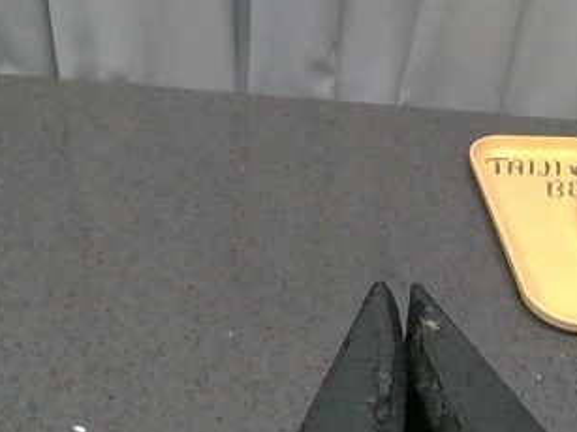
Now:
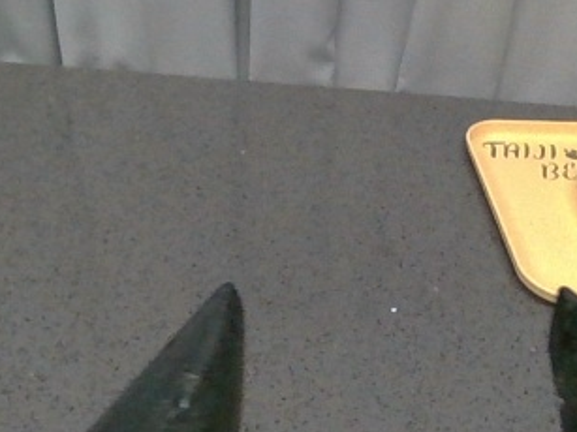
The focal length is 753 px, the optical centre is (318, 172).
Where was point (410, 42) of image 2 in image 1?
[413, 55]
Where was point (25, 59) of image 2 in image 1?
[21, 70]
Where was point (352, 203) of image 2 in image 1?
[353, 222]
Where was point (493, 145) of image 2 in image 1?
[497, 161]
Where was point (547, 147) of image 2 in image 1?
[552, 164]
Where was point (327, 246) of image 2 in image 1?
[328, 268]
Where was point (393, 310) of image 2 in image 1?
hidden
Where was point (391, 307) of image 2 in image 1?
hidden
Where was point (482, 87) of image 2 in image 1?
[485, 101]
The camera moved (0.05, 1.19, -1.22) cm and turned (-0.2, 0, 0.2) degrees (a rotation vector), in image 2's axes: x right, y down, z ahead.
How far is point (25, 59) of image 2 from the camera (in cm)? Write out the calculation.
Match in image 1: (21, 70)
Lens distortion: small
Without the rotation = (21, 70) rotated by (0.2, 0, -0.2) degrees = (20, 68)
Disparity in y = 68 - 59 = 9 px, too small to triangulate
Depth ≈ 75.6 cm
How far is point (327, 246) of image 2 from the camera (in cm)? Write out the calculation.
Match in image 1: (328, 268)
Lens distortion: small
Without the rotation = (328, 268) rotated by (0.2, 0, -0.2) degrees = (328, 265)
Disparity in y = 265 - 246 = 19 px
Pixels from centre = 265 - 172 = 93 px
Depth = (focal length * move down - pixels from centre * move ahead) / disparity = (753 * 1.19 - 93 * (-1.22)) / 19 = (896.07 - (-113.46)) / 19 = 1009.53 / 19 = 53.1 cm
